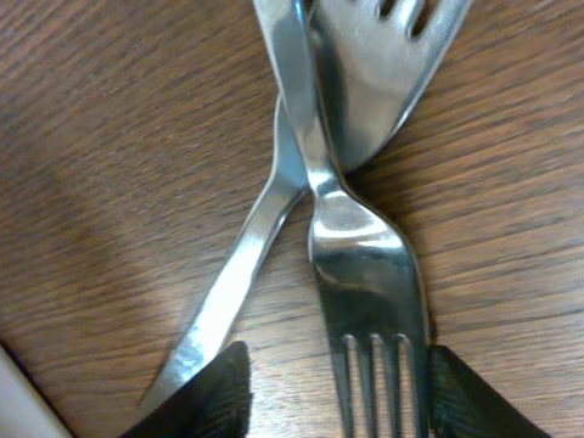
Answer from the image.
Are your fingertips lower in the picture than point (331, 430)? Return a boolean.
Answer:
false
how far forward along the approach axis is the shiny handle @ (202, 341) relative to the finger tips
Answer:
2.3cm
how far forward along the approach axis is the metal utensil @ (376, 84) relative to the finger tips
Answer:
1.0cm
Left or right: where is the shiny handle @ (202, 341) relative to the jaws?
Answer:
left
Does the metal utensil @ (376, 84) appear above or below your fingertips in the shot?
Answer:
above
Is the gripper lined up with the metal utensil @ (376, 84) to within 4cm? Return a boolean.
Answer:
false
